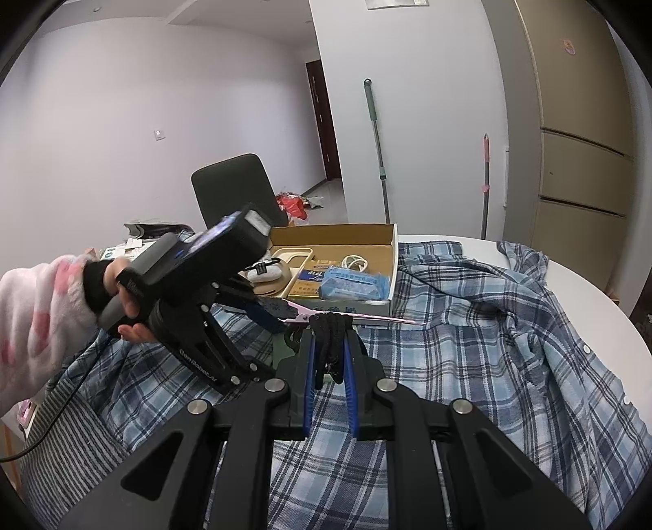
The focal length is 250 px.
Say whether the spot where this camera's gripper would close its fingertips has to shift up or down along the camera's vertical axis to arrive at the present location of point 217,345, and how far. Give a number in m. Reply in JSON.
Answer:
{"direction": "down", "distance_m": 0.020}

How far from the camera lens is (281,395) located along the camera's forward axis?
0.243ft

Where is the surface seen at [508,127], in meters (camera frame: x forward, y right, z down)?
(0.826, 0.900, -0.711)

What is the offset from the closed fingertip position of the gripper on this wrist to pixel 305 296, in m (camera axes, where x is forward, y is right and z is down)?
(0.176, -0.025, -0.008)

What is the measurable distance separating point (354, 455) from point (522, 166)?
3.814ft

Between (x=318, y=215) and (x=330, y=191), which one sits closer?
(x=318, y=215)

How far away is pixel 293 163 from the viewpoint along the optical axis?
311.0 centimetres

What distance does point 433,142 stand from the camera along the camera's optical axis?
41.73 inches

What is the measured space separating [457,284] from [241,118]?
263.6 cm

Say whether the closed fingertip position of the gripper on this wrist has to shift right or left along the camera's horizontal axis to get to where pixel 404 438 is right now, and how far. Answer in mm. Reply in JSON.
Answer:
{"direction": "right", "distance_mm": 20}

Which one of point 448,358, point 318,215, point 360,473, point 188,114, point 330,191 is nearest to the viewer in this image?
point 360,473

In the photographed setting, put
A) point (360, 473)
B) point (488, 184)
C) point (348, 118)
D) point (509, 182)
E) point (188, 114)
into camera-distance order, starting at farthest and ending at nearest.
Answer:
point (188, 114) > point (348, 118) > point (509, 182) > point (488, 184) > point (360, 473)

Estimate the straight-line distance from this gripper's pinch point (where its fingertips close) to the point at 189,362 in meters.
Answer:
0.103

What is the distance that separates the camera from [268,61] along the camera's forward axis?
2.256 m

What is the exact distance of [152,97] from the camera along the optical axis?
1.178 m

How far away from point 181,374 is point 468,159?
1.384 metres

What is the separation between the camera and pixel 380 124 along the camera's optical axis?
1112 millimetres

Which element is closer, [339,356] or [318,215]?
[339,356]

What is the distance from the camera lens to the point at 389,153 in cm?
118.7

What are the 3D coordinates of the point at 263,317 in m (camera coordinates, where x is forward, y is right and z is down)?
(0.262, -0.066, 0.048)

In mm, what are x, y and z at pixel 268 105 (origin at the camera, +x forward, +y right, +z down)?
(2456, -676, -1989)

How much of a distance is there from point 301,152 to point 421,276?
343.2 cm

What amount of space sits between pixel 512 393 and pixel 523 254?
0.814ft

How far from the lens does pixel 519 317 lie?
0.194 m

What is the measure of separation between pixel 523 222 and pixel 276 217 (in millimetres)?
1185

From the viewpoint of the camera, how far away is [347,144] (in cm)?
124.2

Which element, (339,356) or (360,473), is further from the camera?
(360,473)
